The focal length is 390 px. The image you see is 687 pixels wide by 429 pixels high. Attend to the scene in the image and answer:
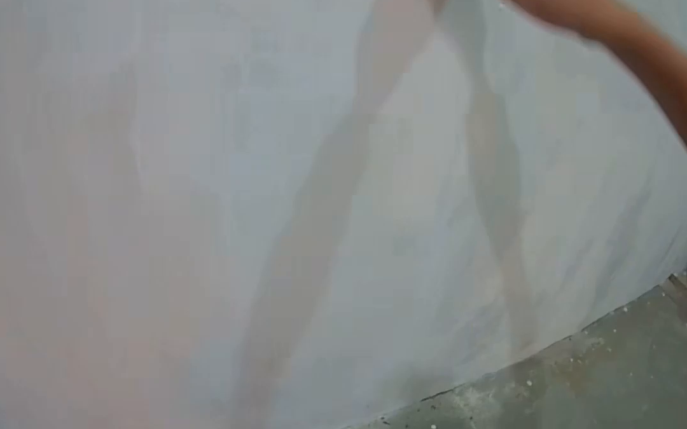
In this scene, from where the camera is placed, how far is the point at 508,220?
2.027 ft

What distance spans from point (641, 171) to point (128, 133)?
1.038 metres

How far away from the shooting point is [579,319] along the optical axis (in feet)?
3.759

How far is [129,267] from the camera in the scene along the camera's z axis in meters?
0.384

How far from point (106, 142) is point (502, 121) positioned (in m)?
0.474

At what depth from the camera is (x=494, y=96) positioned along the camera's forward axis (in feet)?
1.527

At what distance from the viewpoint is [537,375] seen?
1.006 m

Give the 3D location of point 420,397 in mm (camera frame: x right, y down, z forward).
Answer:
(191, 446, 873)

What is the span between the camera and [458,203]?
54.0cm

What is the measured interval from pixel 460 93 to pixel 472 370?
29.56 inches

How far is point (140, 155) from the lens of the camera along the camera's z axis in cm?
32.6

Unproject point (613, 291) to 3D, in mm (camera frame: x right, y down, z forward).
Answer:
(996, 255, 1171)

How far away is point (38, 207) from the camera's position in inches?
12.05

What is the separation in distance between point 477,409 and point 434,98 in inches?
32.03

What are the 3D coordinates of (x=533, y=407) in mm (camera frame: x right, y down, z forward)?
(533, 520, 891)

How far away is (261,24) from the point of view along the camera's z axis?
30.8cm

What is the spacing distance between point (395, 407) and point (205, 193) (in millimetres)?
722

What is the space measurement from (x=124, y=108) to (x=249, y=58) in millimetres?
119
